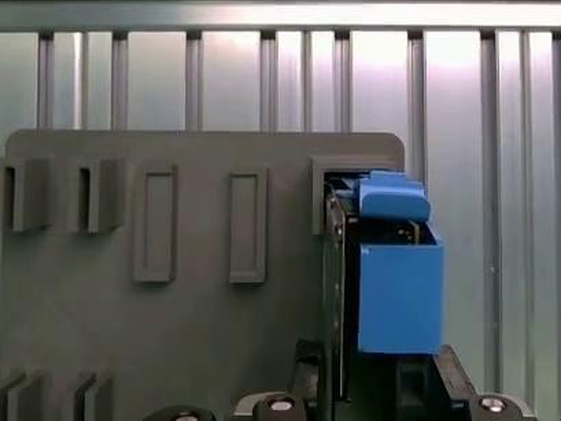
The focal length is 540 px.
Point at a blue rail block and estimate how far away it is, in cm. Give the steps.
Position in the image: (390, 196)
Edges: (358, 193), (425, 198)
Apparent size = √((425 − 358)² + (198 − 193)²) = 67 px
Actual size ≈ 1.6 cm
Depth = focal length × actual size / apparent size = 540 × 1.6 / 67 = 12.9 cm
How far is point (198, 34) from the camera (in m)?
0.29
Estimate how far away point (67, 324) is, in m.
0.28
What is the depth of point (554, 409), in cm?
29.0
